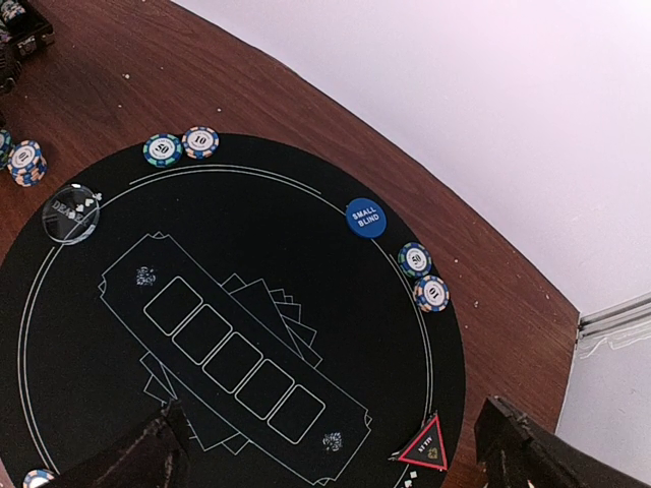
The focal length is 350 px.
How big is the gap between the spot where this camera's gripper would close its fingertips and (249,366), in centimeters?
20.4

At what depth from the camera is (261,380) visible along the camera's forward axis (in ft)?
0.90

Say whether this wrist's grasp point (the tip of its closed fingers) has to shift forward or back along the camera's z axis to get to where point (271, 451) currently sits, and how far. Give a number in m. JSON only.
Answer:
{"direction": "forward", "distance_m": 0.158}

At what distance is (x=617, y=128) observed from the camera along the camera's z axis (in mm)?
277

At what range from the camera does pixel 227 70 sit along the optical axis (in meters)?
0.41

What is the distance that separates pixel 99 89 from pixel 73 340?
0.974 ft

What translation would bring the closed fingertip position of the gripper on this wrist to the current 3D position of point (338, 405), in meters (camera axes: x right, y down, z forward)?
(0.005, 0.092, 0.195)

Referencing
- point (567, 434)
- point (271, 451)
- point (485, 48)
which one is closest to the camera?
point (271, 451)

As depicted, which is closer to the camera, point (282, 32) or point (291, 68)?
point (282, 32)

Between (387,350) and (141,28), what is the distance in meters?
0.54

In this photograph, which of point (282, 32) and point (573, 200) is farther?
point (282, 32)

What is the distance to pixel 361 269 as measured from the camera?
0.35 metres

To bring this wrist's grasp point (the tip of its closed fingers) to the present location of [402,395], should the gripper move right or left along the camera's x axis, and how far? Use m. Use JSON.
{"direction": "right", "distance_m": 0.069}

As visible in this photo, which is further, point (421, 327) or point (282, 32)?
point (282, 32)

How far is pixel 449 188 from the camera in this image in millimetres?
455

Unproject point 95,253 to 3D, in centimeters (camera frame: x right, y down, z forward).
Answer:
(-21.3, 1.1, 26.3)

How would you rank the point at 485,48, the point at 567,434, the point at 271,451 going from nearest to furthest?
1. the point at 271,451
2. the point at 485,48
3. the point at 567,434

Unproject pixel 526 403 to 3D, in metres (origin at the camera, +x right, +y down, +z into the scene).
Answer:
(0.249, 0.206, 0.357)

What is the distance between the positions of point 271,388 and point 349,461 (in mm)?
99

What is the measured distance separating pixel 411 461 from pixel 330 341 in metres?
0.14

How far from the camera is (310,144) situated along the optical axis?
0.40 metres

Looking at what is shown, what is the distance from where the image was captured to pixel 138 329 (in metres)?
0.25

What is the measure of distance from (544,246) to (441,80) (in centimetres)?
28.0

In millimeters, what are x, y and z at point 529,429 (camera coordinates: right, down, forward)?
(50, 47, 67)

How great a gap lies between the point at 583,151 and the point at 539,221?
12.4 centimetres

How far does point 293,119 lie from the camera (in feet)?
1.34

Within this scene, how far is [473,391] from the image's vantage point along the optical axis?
34.0cm
